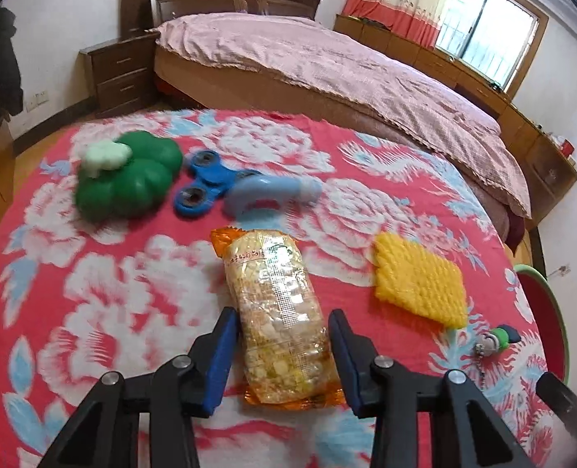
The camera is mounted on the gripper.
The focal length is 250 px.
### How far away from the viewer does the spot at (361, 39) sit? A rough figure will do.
233 centimeters

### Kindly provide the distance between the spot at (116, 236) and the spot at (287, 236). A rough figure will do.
12 centimeters

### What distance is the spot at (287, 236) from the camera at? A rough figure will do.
14 centimeters

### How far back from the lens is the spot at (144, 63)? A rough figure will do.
106 centimeters

